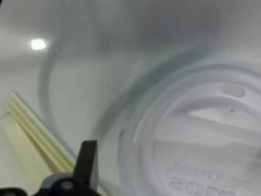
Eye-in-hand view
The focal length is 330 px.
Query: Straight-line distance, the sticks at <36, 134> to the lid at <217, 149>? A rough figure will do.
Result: 10 centimetres
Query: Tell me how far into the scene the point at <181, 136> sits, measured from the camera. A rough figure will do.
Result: 17 centimetres
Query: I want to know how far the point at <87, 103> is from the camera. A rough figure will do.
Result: 18 centimetres
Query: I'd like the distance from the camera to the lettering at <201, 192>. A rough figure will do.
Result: 17 centimetres
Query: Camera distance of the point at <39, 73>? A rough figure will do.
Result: 18 centimetres
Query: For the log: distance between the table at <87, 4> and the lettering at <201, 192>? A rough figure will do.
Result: 12 centimetres
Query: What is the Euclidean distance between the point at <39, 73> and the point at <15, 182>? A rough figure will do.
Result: 7 centimetres
